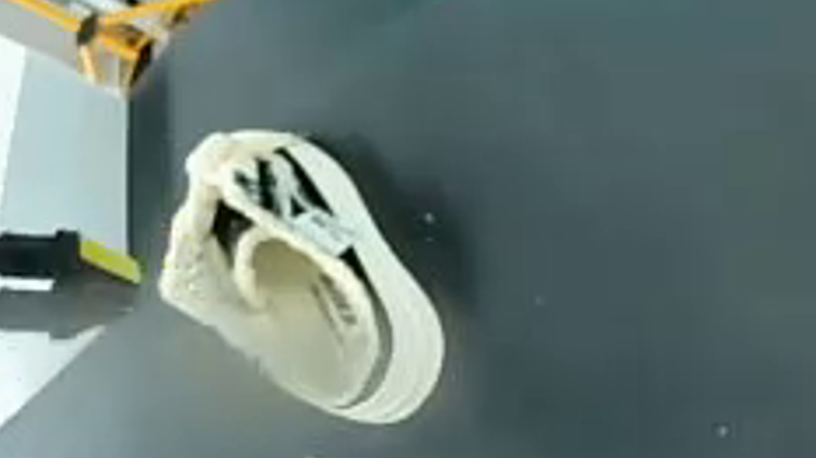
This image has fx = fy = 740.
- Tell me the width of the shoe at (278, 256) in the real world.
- 11.1 centimeters
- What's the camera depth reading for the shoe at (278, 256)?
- 41.7 centimeters
